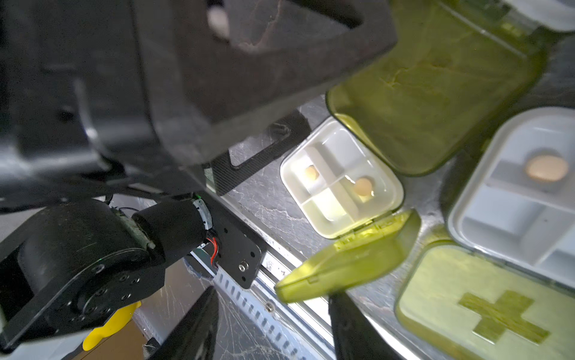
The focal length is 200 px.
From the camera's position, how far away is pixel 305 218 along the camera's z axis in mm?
175

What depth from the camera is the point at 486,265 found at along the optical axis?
4.58 inches

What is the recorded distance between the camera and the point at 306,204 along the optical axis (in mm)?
151

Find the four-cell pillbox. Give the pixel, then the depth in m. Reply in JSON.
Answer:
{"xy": [341, 187], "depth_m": 0.137}

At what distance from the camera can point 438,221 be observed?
0.407 feet

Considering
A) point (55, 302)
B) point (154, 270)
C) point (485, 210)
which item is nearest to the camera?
point (485, 210)

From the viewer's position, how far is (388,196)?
129mm

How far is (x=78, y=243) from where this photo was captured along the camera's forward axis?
14.9 centimetres

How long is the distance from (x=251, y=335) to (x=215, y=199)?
178 mm

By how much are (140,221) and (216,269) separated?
10.9 cm

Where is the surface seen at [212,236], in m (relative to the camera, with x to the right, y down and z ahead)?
(-0.074, 0.060, 0.232)

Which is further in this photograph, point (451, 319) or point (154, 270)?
point (154, 270)

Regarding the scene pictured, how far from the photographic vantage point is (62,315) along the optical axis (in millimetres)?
131

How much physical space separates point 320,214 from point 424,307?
93mm

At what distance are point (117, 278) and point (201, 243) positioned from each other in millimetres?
90

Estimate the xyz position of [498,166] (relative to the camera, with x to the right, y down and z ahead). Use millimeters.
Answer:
(105, -6, 95)

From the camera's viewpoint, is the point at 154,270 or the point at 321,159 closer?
the point at 321,159

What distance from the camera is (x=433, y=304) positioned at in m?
0.14
